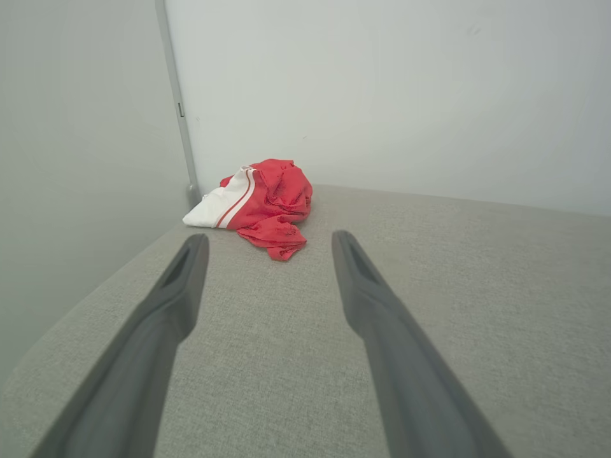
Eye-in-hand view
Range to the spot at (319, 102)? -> 26.6 inches
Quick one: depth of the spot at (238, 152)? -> 31.5 inches
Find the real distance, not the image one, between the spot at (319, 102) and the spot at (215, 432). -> 24.8 inches
